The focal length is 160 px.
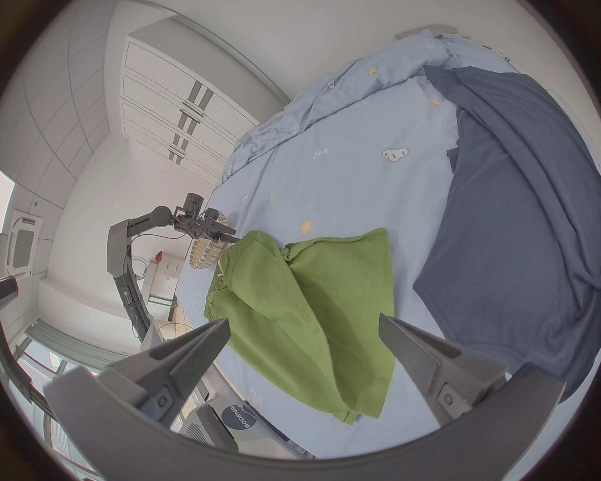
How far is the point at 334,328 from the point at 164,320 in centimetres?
406.6

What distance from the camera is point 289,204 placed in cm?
43.3

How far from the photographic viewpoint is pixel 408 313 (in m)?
0.171

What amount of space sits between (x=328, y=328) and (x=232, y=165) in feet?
3.729

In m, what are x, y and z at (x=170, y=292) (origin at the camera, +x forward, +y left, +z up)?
(2.666, 2.633, -1.037)

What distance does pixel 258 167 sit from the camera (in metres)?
0.742

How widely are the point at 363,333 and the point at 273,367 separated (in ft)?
0.547

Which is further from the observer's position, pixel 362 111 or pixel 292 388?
pixel 362 111

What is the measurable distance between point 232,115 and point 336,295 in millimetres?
1563

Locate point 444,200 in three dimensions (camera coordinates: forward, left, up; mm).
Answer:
(183, -212, 58)

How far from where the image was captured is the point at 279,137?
67.2 cm

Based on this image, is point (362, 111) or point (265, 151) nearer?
point (362, 111)

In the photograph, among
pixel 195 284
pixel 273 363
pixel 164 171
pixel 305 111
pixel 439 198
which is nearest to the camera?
pixel 439 198

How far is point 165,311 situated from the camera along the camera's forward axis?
8.535 ft

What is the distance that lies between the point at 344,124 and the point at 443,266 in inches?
18.48

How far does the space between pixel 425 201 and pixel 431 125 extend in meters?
0.188

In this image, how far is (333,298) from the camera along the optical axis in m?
0.239

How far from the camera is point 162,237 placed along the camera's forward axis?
98.10 inches

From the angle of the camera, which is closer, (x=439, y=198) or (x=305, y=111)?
(x=439, y=198)

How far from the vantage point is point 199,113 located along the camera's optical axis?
1068 millimetres

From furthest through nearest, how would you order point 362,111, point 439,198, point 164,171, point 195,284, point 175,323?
point 175,323 > point 164,171 > point 195,284 > point 362,111 > point 439,198

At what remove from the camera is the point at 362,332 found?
0.194 metres

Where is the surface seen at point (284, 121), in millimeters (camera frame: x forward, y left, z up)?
(632, 68, 544)
